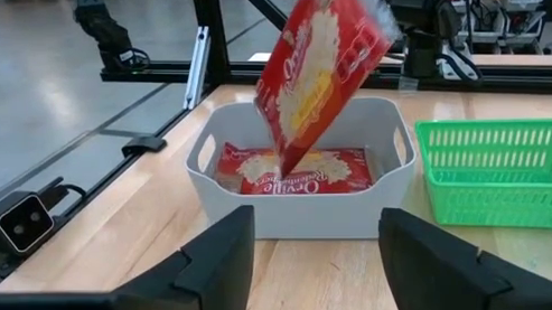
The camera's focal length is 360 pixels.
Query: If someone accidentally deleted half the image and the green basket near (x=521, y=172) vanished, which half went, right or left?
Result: right
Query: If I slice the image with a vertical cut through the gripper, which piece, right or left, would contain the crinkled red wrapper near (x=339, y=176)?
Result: right
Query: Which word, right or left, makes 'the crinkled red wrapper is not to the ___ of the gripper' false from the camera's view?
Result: right
